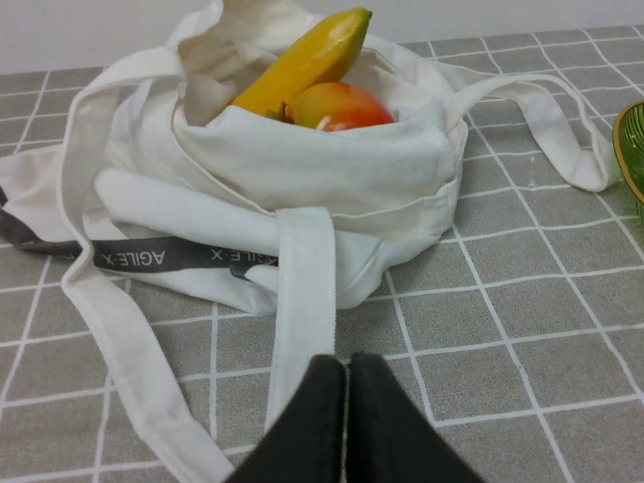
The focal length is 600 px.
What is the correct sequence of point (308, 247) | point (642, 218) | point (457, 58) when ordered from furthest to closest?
1. point (457, 58)
2. point (642, 218)
3. point (308, 247)

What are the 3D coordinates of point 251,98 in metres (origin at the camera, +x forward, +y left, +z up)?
(0.368, 0.043, 0.086)

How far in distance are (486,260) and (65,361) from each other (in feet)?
0.738

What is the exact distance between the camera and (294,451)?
80mm

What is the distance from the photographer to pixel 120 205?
0.303m

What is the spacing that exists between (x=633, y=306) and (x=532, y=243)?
0.208ft

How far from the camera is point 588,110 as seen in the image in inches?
17.94

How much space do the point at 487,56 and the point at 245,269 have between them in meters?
0.347

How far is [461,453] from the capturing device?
25.3 cm

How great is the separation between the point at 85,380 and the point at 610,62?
47.4 centimetres

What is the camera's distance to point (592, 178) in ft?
1.250

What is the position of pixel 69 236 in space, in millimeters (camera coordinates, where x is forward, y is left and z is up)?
(347, 143, 3)

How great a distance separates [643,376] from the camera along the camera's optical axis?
0.912ft

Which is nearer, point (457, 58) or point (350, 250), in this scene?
point (350, 250)

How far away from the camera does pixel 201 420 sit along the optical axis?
26.6cm

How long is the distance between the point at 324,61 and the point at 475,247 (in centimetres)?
13.9

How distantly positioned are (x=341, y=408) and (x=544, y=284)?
257mm

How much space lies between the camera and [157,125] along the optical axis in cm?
30.5

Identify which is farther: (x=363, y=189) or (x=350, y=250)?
(x=363, y=189)

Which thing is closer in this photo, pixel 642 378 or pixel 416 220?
pixel 642 378

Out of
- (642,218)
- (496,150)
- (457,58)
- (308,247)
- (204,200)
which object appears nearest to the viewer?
(308,247)

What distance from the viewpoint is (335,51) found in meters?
0.353

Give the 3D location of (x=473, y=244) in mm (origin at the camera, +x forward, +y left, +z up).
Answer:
(349, -87, -2)
